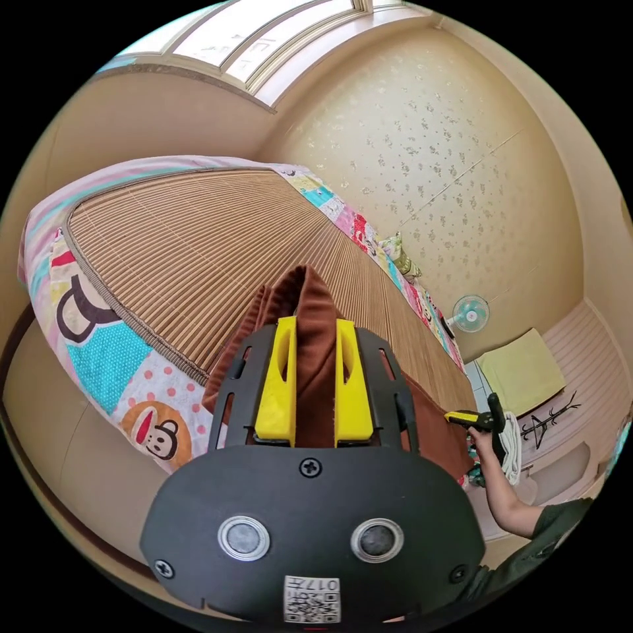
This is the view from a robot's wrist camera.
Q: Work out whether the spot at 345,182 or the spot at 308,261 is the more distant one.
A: The spot at 345,182
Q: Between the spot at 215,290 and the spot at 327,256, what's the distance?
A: Approx. 0.425 m
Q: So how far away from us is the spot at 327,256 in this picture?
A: Approx. 0.596 m
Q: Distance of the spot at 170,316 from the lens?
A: Approx. 0.188 m
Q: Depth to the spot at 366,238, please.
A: Approx. 1.205 m
